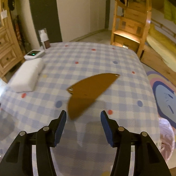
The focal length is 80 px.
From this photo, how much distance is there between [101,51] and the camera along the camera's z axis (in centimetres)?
27.0

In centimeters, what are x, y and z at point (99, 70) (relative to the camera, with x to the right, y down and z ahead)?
(2.8, -4.5, 20.6)

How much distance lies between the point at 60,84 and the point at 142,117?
18.3 cm

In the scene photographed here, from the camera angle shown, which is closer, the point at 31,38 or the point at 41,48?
the point at 41,48

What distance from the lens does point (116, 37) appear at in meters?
1.10

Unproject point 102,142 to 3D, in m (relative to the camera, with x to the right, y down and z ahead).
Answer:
(0.024, 0.083, 0.107)

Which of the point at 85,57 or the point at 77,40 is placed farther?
the point at 77,40

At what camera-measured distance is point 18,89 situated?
15.1 cm

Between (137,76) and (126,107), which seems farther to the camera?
(137,76)

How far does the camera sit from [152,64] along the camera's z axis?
892mm

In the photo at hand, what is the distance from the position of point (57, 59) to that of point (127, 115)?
239 millimetres

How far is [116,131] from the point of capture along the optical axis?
0.07m

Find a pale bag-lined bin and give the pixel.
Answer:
[167, 135]

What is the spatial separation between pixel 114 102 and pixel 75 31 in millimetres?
1462

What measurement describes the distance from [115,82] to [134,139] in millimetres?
137

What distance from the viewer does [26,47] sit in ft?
2.96

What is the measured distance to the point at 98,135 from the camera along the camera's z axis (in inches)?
4.48

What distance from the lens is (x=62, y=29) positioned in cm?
95.5
